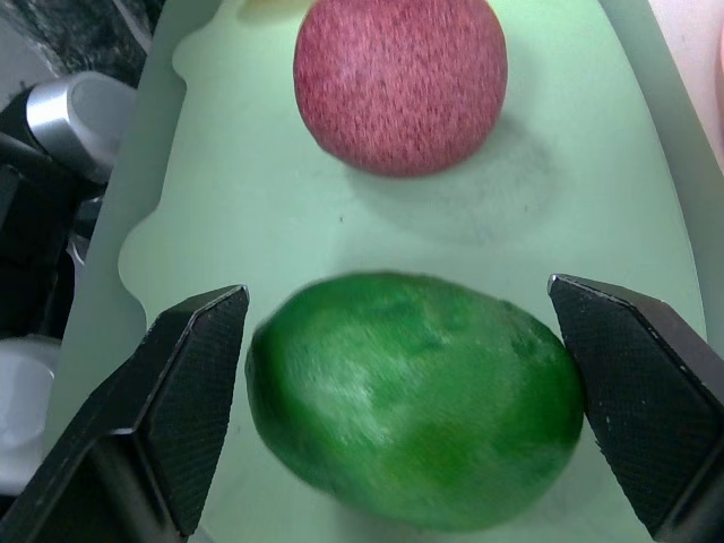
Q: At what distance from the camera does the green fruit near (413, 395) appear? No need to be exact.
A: 7 centimetres
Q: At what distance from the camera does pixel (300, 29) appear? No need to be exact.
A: 14 centimetres
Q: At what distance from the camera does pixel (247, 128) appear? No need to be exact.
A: 18 centimetres
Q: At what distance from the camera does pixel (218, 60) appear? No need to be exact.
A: 20 centimetres
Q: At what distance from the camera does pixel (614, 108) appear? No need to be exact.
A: 16 centimetres
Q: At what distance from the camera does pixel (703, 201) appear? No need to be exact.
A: 15 centimetres
